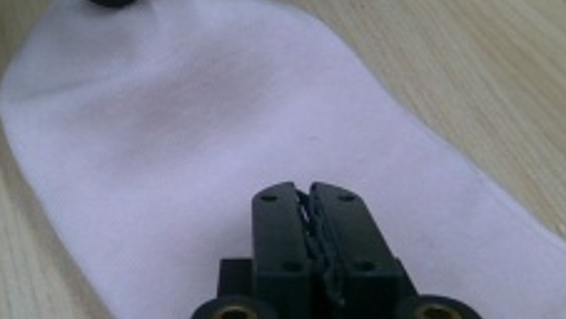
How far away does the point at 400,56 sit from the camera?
15.0 cm

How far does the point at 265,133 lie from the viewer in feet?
0.377

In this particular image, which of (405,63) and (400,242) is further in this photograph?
(405,63)

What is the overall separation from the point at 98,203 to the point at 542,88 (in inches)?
4.53

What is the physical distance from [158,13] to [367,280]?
8.8cm

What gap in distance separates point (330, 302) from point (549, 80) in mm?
108

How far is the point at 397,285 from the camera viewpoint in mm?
68

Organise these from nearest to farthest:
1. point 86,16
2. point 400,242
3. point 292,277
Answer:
1. point 292,277
2. point 400,242
3. point 86,16

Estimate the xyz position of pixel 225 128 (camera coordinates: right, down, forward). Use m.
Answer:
(-0.012, -0.006, 0.115)

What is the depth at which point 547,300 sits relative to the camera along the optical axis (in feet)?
0.371

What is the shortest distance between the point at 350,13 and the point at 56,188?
0.307 feet

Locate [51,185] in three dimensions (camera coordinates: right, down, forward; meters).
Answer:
(-0.051, 0.006, 0.117)

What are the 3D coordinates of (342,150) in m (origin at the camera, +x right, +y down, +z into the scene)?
(0.013, -0.002, 0.117)

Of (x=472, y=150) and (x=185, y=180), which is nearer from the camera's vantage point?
(x=185, y=180)

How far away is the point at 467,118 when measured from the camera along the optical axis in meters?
0.139

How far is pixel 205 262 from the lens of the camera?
0.099 metres

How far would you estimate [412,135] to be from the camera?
0.430 ft

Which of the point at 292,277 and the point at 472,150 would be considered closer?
the point at 292,277

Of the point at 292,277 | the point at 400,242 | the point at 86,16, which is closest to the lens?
the point at 292,277

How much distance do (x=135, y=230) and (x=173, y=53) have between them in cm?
4.3

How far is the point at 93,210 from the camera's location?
4.11 inches

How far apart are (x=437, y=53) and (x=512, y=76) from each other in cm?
2.0

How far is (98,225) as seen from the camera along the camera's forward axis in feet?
0.339
